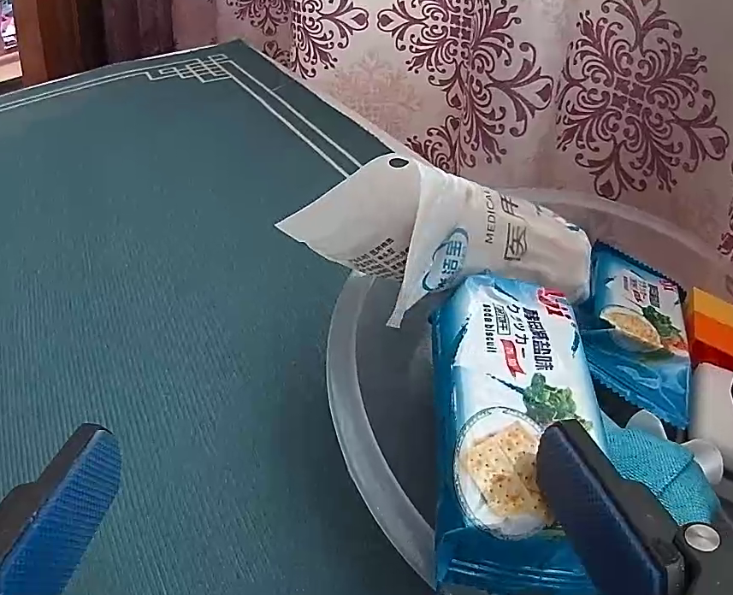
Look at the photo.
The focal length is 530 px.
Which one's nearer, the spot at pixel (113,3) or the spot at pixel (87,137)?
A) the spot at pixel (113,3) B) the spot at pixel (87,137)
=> B
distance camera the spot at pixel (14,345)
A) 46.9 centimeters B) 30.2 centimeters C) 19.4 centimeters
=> C
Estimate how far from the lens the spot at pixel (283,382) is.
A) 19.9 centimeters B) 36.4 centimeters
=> A
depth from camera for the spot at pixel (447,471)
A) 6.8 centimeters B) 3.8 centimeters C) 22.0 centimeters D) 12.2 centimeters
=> D
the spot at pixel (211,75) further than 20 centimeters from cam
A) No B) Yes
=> B
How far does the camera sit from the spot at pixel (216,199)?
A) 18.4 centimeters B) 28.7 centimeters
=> B
